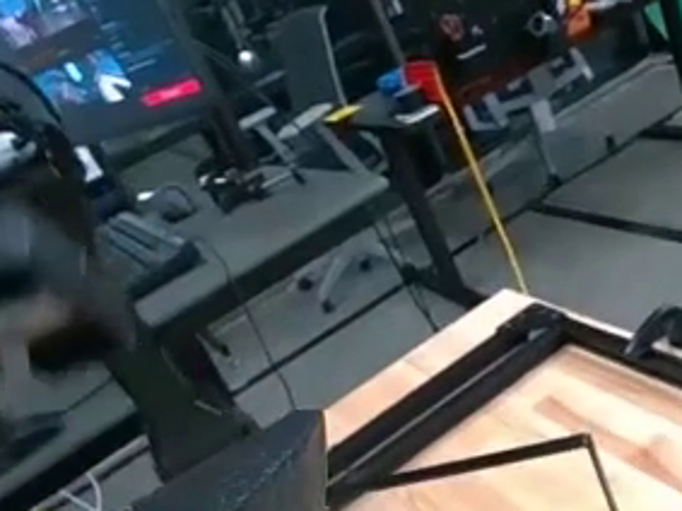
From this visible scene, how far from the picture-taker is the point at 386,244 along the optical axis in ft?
12.105

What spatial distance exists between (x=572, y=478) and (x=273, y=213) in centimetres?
77.8

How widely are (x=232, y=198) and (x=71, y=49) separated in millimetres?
358

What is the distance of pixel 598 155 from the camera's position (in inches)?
159.31

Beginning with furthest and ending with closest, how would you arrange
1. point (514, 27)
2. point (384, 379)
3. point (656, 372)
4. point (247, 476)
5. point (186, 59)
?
1. point (514, 27)
2. point (186, 59)
3. point (384, 379)
4. point (656, 372)
5. point (247, 476)

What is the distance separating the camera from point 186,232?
142.4 cm

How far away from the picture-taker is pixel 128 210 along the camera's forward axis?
1.701 metres

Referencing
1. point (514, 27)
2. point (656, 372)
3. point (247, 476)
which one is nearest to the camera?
point (247, 476)

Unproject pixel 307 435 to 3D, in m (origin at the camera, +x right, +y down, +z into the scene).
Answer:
(-0.004, 0.022, 0.098)

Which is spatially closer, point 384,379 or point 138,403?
point 138,403

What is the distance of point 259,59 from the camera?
397.1 centimetres

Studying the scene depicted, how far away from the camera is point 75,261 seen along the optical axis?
217 mm

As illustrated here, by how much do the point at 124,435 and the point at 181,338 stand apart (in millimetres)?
147

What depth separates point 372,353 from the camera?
3.060m

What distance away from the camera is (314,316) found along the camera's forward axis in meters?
3.589

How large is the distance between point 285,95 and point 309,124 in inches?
19.46

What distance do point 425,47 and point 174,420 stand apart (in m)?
2.236

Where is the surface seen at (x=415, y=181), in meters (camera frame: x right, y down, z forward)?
(0.299, -0.282, 3.049)

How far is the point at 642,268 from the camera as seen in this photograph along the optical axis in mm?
2865

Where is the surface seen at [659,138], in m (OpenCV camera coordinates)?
(1.677, -0.623, 3.961)

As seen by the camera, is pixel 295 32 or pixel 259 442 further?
pixel 295 32

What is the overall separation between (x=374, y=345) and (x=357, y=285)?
627 mm

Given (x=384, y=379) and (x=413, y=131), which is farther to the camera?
(x=413, y=131)
